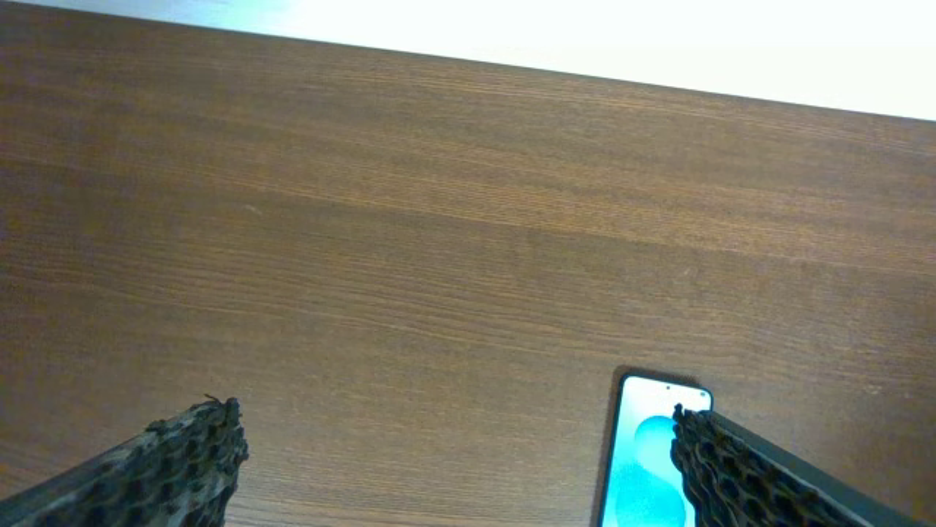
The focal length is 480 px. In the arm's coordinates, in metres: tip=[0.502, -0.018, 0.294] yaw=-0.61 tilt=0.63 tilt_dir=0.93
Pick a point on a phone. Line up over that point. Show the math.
Phone: pixel (645, 502)
Where the gripper would land: (458, 370)
Offset right in the picture ≈ 0.152 m
Offset up in the picture ≈ -0.104 m
Picture right, in the arm's axes = (cos(yaw), sin(yaw)) = (cos(-0.61), sin(-0.61)) = (0.820, -0.573)
Picture up, in the arm's axes = (-sin(yaw), cos(yaw)) = (0.573, 0.820)
Move = offset right * picture right + offset up * picture up = 0.152 * (0.820, -0.573) + (-0.104) * (0.573, 0.820) = (0.065, -0.172) m
Target = tip + move = (0.502, -0.018) + (0.065, -0.172) = (0.567, -0.190) m
Distance to move = sqrt(0.065^2 + (-0.172)^2) = 0.184 m
Lined up before the move (within 0.02 m)? 0.184 >= 0.02, so no
